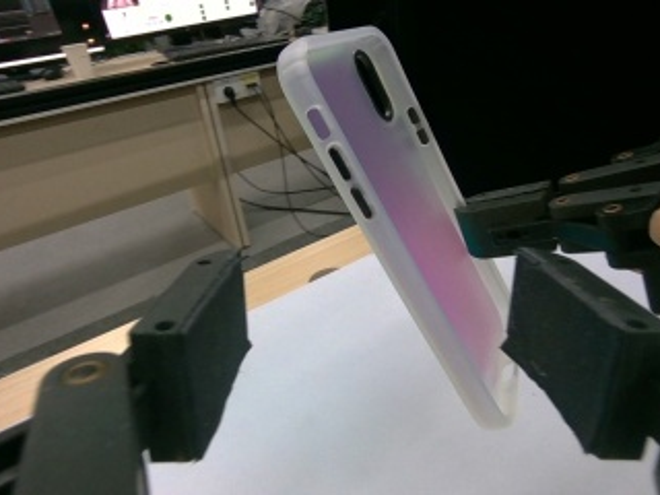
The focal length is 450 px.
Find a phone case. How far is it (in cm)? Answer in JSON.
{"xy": [349, 95], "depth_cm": 14.9}
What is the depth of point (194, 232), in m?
2.089
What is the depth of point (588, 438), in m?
0.073
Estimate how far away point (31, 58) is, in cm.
156.2
